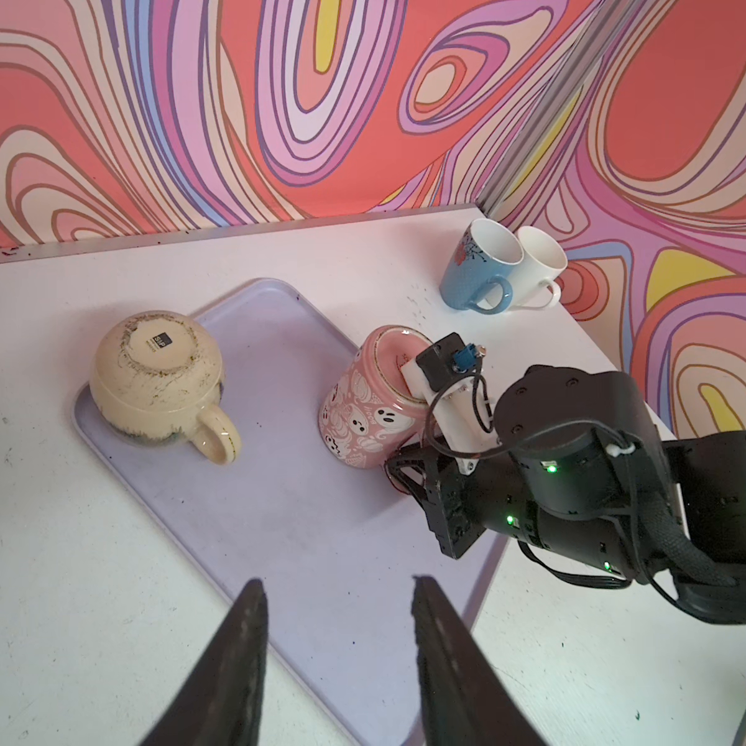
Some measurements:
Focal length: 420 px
If a robot asked for the item further left, in the camera's view, chose wrongly, which did it take, the pink ghost-patterned mug @ <372, 413> or the cream mug @ <156, 382>? -> the pink ghost-patterned mug
Would the cream mug @ <156, 382> appear on the right or left if this photo were shown unmirrored? -> left
